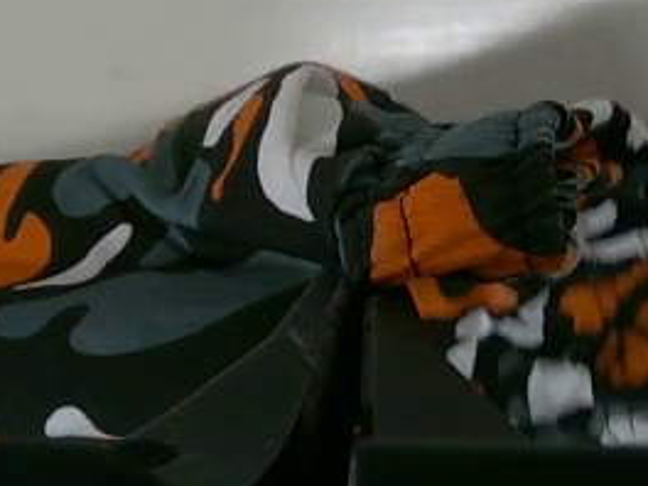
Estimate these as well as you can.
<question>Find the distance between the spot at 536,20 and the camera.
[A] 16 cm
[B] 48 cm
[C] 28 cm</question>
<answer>[C]</answer>
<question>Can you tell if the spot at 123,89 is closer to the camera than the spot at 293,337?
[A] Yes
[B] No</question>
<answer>[B]</answer>
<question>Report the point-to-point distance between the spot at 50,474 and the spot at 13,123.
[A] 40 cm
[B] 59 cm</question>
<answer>[A]</answer>
